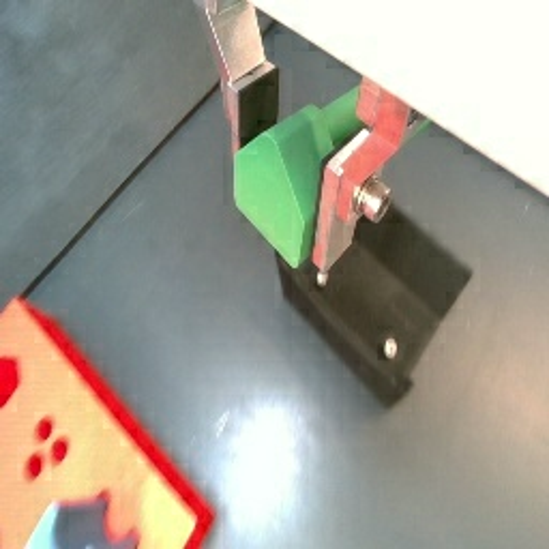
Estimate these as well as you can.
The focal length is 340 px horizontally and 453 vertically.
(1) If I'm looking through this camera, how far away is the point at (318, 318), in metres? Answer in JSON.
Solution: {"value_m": 0.276}
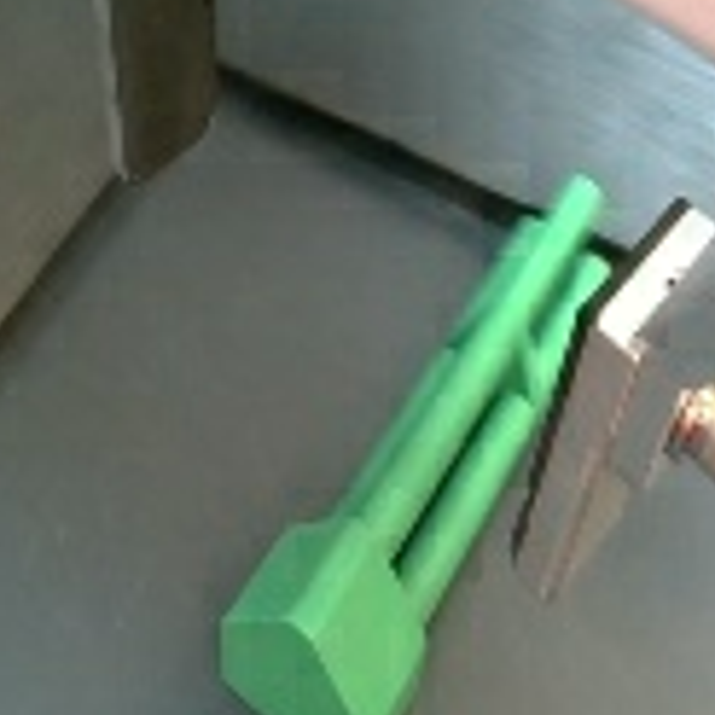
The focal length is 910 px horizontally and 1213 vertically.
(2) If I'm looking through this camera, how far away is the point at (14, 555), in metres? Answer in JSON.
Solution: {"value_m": 0.225}
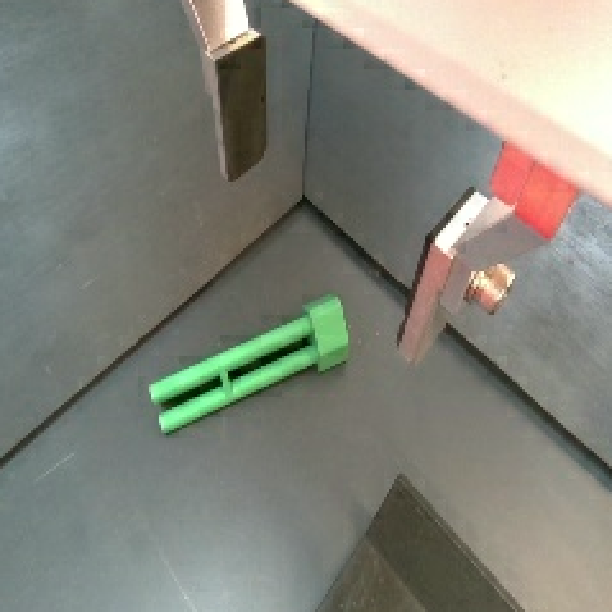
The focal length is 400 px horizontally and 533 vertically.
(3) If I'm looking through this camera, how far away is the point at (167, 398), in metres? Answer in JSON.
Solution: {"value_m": 0.287}
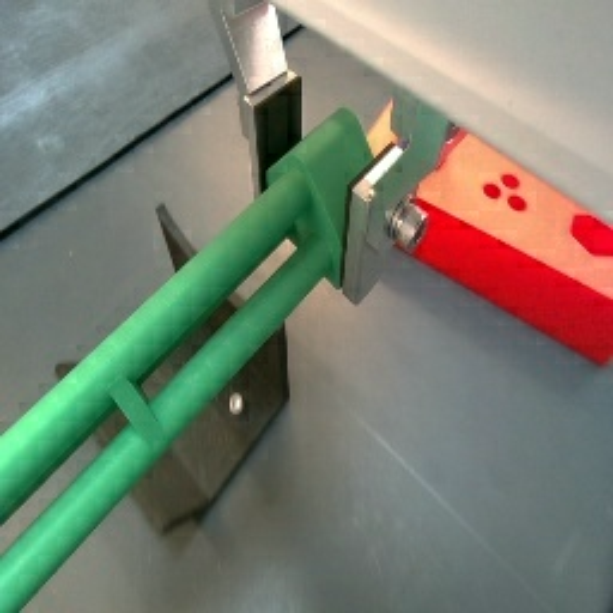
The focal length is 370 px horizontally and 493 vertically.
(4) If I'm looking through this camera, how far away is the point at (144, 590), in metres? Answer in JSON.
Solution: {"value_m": 0.223}
